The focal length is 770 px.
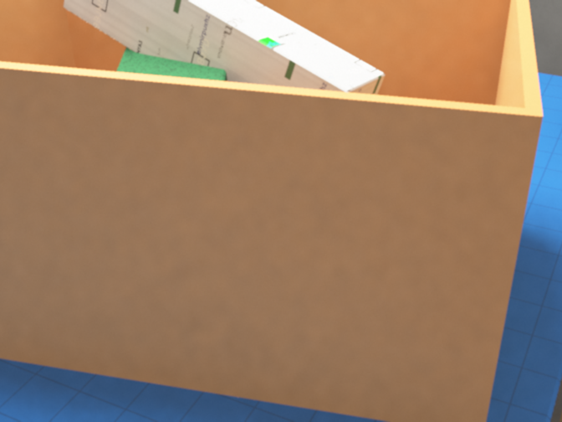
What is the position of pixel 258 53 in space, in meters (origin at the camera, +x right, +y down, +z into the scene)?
(-0.011, -0.076, 0.371)

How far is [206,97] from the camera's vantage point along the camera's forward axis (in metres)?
0.308

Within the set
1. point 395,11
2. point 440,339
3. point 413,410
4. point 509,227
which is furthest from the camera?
point 395,11

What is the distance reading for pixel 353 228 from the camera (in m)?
0.325

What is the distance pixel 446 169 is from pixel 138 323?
0.175 metres

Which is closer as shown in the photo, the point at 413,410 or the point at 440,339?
the point at 440,339

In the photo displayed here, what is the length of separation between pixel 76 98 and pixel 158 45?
93 millimetres

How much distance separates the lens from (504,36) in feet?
1.508

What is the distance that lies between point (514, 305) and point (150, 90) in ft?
0.856

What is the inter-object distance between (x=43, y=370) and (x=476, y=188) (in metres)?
0.251

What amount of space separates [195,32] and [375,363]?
0.186m

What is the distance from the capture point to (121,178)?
13.36 inches

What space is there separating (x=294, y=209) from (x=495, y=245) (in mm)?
85

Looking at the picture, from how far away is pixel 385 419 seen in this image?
1.243 feet

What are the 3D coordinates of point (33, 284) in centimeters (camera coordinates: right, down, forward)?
(-12.3, 3.6, 38.6)

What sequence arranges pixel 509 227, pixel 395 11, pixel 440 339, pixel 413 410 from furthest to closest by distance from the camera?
pixel 395 11 → pixel 413 410 → pixel 440 339 → pixel 509 227

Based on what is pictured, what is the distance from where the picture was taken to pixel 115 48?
526 millimetres

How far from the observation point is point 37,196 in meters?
0.356

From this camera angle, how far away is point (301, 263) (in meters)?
0.341

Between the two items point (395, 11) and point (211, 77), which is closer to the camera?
point (211, 77)

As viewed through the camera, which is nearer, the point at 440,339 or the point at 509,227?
the point at 509,227

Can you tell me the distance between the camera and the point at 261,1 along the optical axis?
0.484 meters

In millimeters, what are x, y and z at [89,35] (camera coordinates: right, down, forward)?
(-130, -119, 526)
